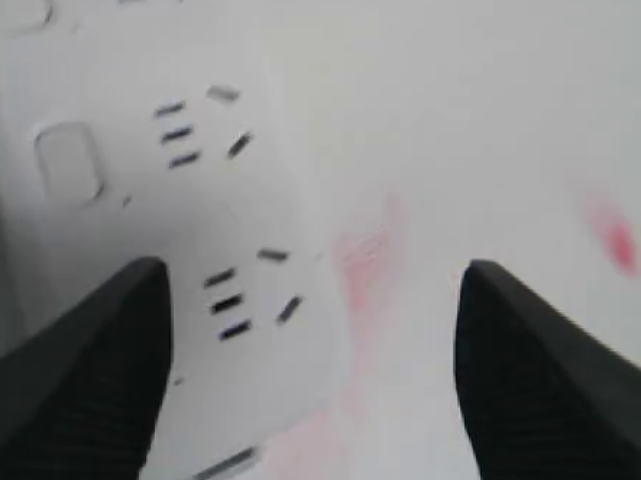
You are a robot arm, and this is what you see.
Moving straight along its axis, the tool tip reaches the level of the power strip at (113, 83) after 6.5 centimetres.
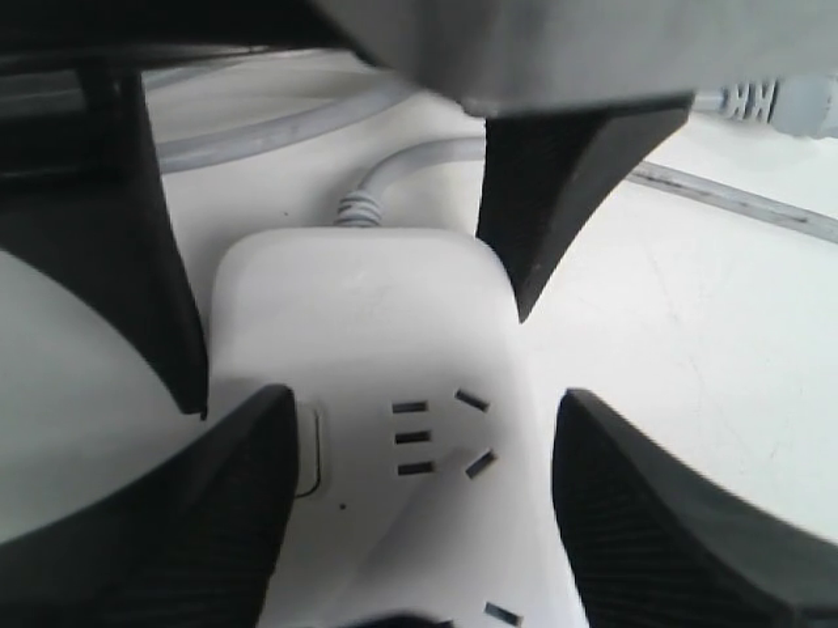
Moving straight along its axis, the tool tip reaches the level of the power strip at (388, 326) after 2.6 centimetres.
